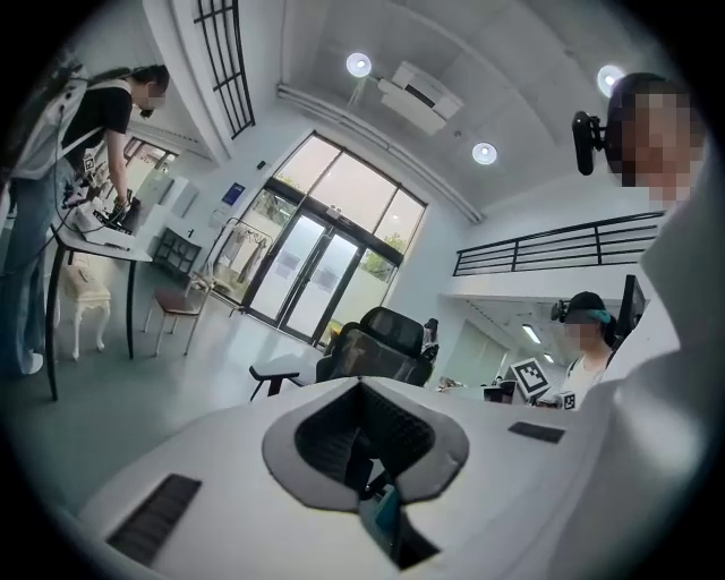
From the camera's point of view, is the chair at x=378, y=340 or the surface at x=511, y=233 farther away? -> The surface at x=511, y=233
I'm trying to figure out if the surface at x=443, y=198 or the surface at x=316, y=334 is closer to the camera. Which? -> The surface at x=316, y=334
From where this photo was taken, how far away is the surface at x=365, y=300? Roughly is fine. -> Around 3.8 meters
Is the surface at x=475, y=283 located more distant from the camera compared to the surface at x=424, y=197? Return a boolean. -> False
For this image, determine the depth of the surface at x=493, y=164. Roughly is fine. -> Around 3.2 meters
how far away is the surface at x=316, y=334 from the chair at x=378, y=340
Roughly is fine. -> Around 2.9 meters
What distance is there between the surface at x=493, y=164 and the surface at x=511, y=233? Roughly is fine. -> Around 2.1 meters
